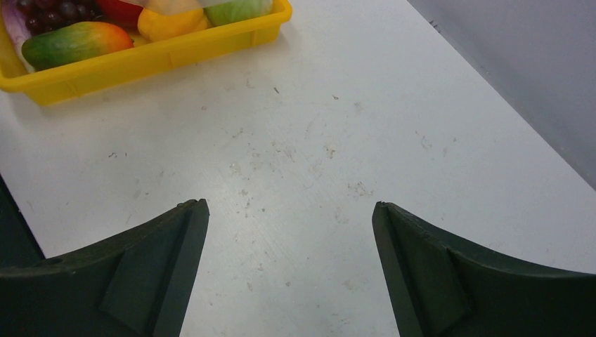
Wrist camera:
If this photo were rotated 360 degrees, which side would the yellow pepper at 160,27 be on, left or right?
left
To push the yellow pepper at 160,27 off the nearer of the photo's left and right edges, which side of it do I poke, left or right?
right
